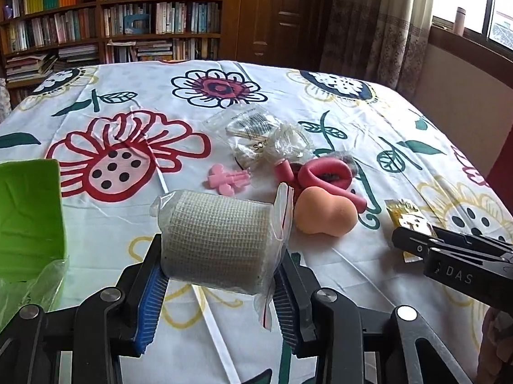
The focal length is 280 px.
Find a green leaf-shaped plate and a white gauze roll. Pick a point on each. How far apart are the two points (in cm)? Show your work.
Green leaf-shaped plate: at (7, 208), depth ~ 20.0 cm
White gauze roll: at (221, 243), depth ~ 9.4 cm
Gap in the image plane ~ 19.2 cm
Depth gap = 20.0 - 9.4 = 10.6 cm
Straight-line distance = sqrt(gap in the image plane**2 + depth gap**2) = sqrt(19.2**2 + 10.6**2) = 21.9 cm
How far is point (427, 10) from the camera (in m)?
1.003
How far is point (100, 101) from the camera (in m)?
0.386
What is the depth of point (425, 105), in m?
1.208
